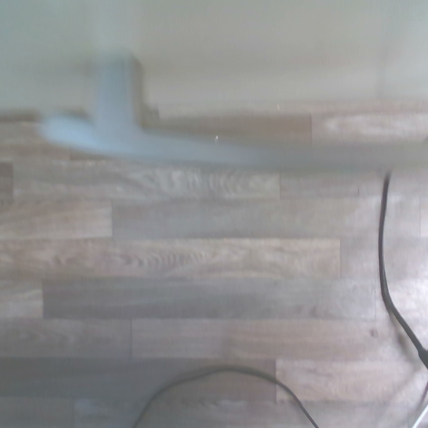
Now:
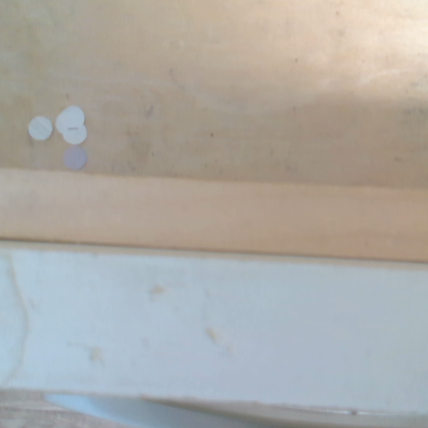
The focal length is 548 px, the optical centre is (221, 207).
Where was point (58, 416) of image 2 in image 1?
[90, 245]
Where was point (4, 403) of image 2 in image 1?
[35, 236]
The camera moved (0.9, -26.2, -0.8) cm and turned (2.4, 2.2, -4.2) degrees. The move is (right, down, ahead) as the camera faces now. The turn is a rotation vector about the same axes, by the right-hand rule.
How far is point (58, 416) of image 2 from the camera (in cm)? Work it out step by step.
Match in image 1: (90, 245)
Lens distortion: small
With the camera's turn undone = (90, 245) rotated by (-2.4, -2.2, 4.2) degrees = (64, 258)
Disparity in y = 258 - 416 = -158 px
Pixels from centre = 258 - 207 = 51 px
Depth = (focal length · move down - pixels from centre · move ahead) / disparity = (548 · (-26.2) - 51 · (-0.8)) / (-158) = (-14357.6 - (-40.8)) / (-158) = -14316.8 / (-158) = 90.6 cm
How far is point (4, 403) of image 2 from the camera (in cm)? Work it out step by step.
Match in image 1: (35, 236)
Lens distortion: small
With the camera's turn undone = (35, 236) rotated by (-2.4, -2.2, 4.2) degrees = (8, 245)
Disparity in y = 245 - 403 = -158 px
Pixels from centre = 245 - 207 = 38 px
Depth = (focal length · move down - pixels from centre · move ahead) / disparity = (548 · (-26.2) - 38 · (-0.8)) / (-158) = (-14357.6 - (-30.4)) / (-158) = -14327.2 / (-158) = 90.7 cm
